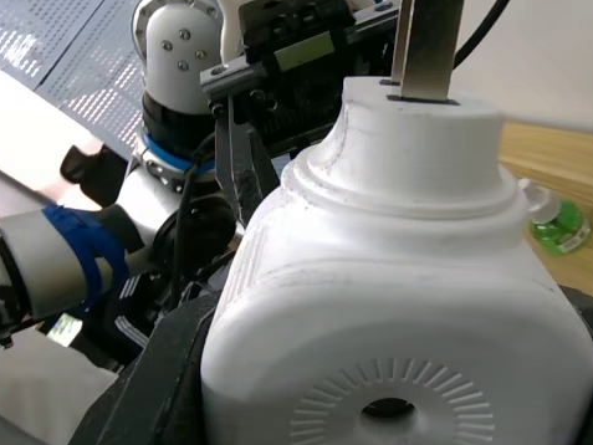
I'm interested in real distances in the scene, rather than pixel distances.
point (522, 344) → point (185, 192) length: 25.5 cm.
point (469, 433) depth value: 6.8 cm.
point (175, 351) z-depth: 7.2 cm.
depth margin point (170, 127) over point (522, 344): 22.2 cm.
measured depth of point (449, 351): 6.2 cm.
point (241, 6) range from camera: 16.3 cm.
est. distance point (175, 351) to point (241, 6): 12.7 cm.
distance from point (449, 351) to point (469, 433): 1.6 cm.
